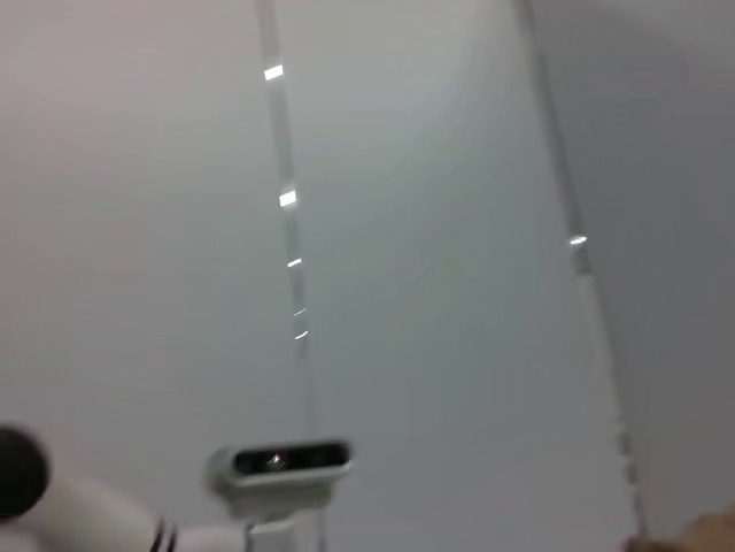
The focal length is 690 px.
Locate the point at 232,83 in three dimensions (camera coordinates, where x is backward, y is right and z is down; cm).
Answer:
(-95.7, -19.5, -26.6)

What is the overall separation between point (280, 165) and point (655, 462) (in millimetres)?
611

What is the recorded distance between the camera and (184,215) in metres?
0.889

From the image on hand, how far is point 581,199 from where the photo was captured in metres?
0.974

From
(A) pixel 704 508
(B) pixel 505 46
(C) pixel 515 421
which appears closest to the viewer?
(A) pixel 704 508

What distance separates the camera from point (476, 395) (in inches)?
35.66

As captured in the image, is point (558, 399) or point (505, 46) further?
point (505, 46)

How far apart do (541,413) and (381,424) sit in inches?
8.52

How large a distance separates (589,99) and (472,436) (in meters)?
0.476

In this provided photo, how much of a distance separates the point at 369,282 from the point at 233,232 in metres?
0.188

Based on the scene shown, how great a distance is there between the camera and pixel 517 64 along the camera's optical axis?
108.0 cm

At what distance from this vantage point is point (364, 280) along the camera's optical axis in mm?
921

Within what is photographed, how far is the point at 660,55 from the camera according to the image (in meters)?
0.806

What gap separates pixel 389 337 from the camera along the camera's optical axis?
2.966ft

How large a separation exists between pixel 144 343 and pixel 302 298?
0.198m

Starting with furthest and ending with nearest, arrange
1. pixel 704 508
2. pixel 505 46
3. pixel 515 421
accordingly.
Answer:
pixel 505 46 > pixel 515 421 > pixel 704 508

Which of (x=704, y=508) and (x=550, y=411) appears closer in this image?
(x=704, y=508)

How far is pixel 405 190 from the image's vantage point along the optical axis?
0.976m

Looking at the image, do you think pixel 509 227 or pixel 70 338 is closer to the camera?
pixel 70 338

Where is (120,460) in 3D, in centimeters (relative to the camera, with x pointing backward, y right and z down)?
(-78.4, -28.5, 20.4)

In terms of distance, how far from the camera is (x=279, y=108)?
3.167 ft

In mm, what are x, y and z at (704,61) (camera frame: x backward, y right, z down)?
(-740, 347, -228)

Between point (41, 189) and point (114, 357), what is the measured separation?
0.227 m
